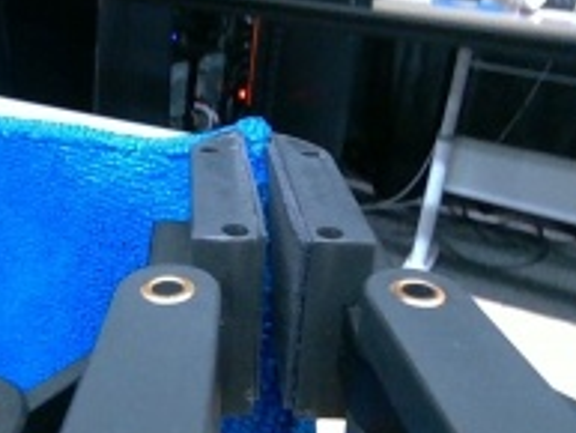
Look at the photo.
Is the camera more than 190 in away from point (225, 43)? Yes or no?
no

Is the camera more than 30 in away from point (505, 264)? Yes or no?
yes

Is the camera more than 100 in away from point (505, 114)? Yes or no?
no

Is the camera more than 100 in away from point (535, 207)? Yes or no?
no

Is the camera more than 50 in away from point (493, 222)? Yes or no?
yes

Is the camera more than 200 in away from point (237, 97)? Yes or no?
no

